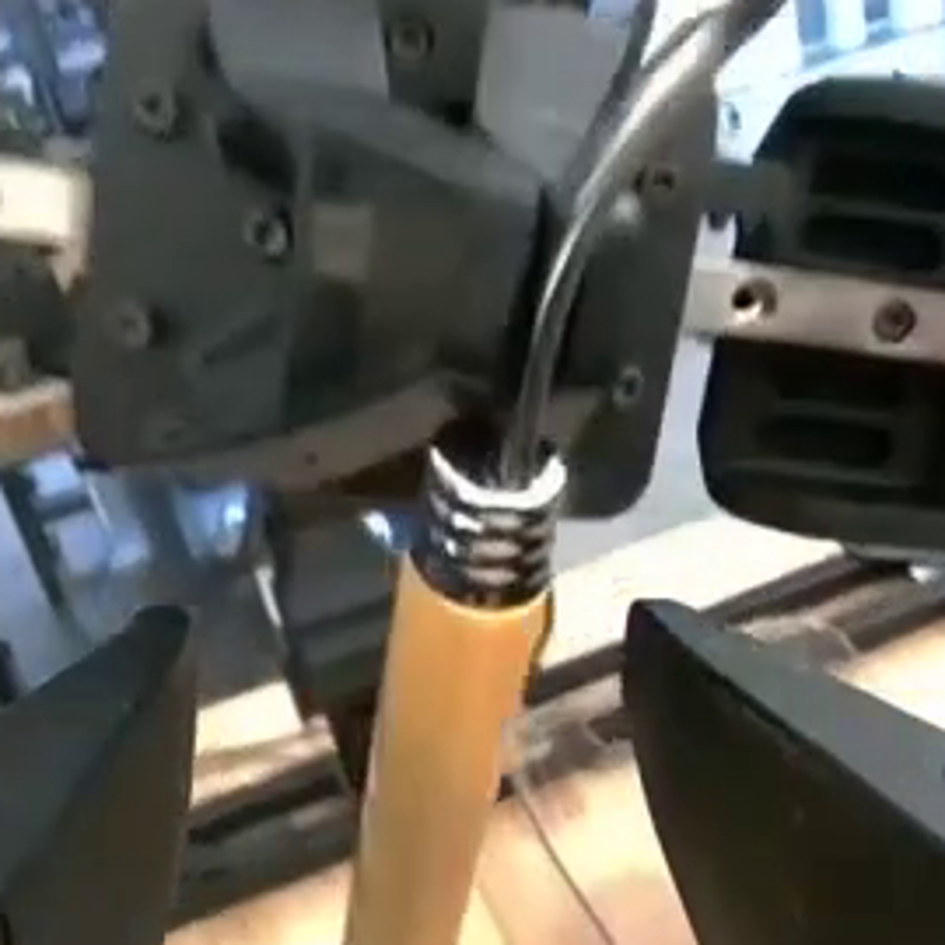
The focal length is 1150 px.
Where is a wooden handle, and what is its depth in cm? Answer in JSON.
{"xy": [460, 649], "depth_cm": 8.7}
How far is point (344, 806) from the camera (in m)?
0.64
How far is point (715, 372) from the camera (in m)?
0.16
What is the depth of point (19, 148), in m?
0.14
